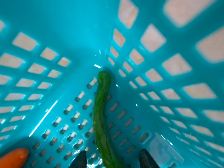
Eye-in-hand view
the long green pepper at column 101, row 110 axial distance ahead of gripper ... 0.8 cm
